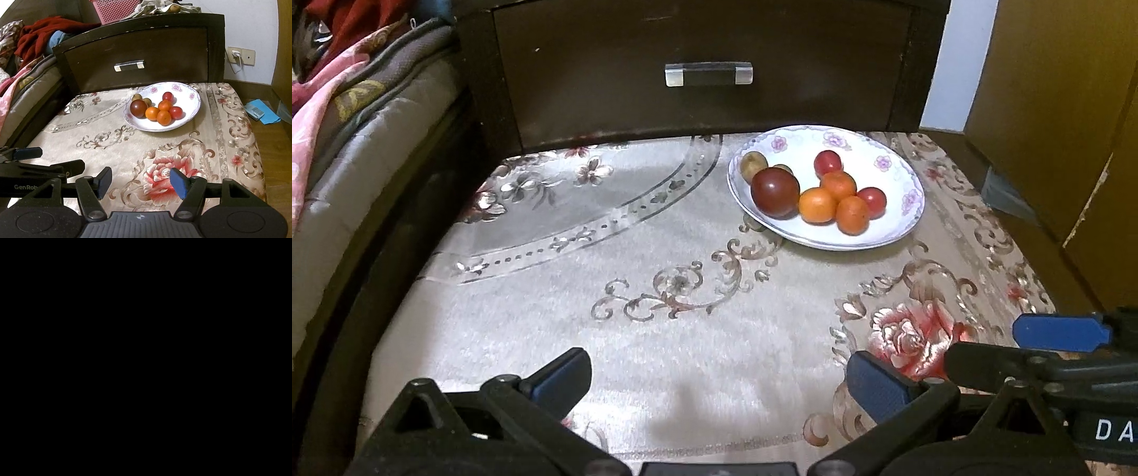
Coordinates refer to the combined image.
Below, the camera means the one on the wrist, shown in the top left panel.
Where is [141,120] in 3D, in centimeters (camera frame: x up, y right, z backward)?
(-0.3, -1.0, -35.4)

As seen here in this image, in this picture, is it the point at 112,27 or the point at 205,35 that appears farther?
the point at 112,27

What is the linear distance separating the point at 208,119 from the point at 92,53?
385mm

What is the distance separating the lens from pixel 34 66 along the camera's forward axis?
0.406 metres

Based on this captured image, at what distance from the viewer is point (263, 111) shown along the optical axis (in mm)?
664

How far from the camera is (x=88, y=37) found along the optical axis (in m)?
0.385

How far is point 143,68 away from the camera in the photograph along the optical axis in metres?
0.434

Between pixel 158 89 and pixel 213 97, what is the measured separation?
154mm

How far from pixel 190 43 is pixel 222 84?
150 millimetres

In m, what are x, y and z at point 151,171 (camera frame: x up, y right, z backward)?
(-0.094, 0.010, -0.258)

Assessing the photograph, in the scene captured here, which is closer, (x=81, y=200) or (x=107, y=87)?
(x=81, y=200)

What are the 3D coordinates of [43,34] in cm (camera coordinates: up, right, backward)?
(34.8, -39.7, -42.4)

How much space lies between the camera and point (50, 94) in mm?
475

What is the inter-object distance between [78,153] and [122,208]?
0.583ft

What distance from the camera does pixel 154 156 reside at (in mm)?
280

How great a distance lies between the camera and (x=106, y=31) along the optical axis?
36.6 cm

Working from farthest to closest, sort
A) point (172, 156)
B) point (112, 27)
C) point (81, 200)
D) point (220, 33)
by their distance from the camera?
1. point (112, 27)
2. point (220, 33)
3. point (172, 156)
4. point (81, 200)

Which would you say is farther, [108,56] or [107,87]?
[107,87]

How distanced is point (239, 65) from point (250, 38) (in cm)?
17.6

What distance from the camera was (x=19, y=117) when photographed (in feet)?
1.096

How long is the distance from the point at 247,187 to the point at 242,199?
0.183 m

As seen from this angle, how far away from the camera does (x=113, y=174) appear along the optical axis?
0.886ft

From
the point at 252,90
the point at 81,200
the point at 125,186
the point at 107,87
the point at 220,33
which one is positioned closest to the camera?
the point at 81,200
